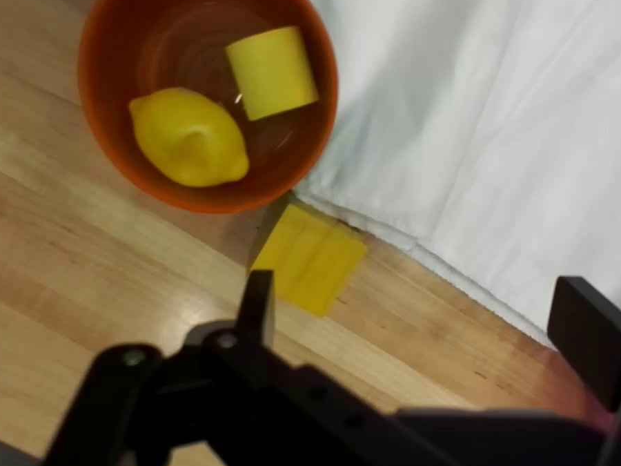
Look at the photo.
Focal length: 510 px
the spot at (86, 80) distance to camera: 9.0 in.
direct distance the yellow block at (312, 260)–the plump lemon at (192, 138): 3.5 in.
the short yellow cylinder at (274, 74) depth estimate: 9.1 in.
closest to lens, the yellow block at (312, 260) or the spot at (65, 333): The yellow block at (312, 260).
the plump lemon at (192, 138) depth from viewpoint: 9.3 in.
